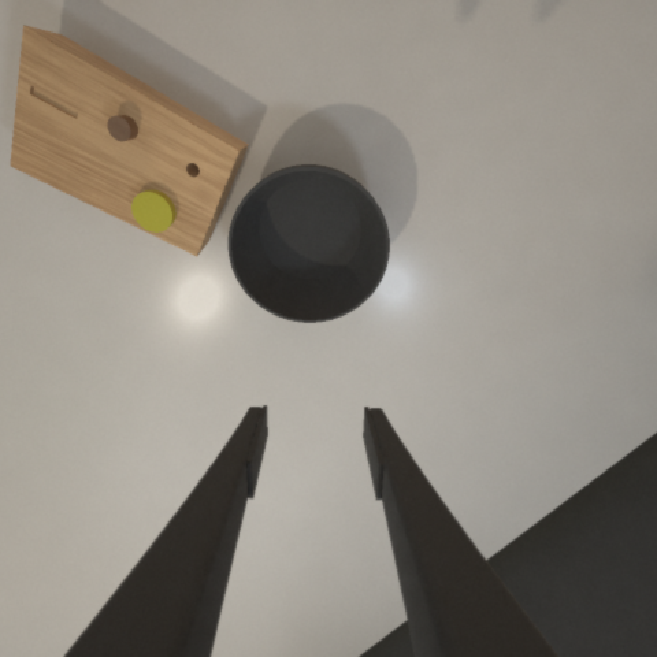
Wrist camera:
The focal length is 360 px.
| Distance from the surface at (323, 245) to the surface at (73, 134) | 18.0 cm |
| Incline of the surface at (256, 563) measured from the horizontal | 0 deg |
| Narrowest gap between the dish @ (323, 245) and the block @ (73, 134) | 1.3 cm |
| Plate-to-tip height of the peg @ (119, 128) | 1.1 cm |
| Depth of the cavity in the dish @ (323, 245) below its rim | 4.7 cm |
